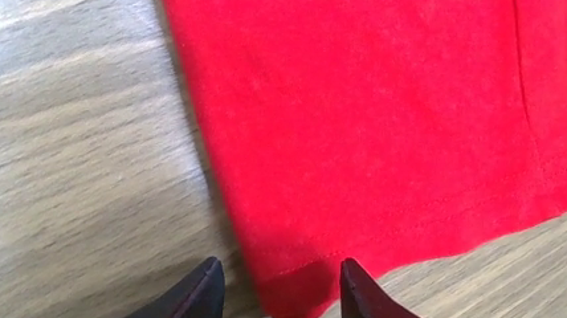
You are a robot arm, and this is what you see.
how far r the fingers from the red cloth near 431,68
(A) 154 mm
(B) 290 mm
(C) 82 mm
(C) 82 mm
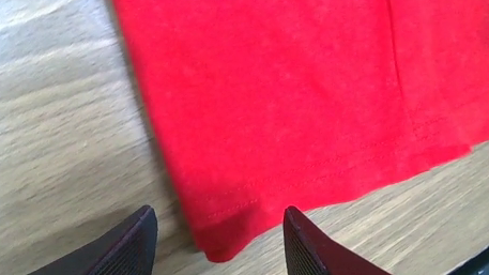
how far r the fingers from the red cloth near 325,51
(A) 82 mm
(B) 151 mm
(A) 82 mm
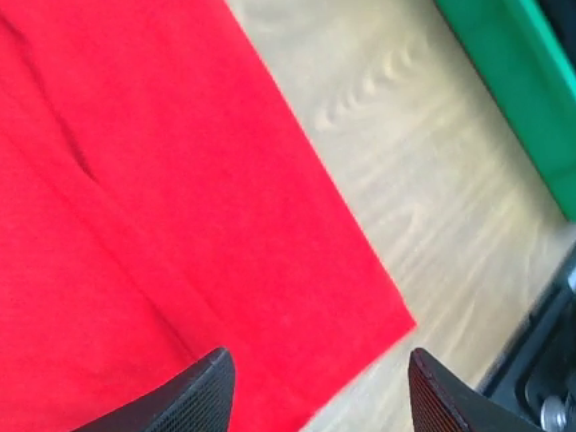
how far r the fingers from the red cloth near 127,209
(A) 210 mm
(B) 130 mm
(B) 130 mm
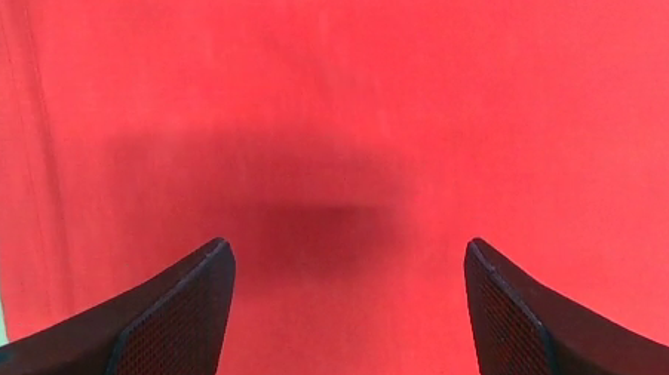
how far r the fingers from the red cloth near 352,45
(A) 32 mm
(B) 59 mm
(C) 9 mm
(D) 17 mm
(B) 59 mm
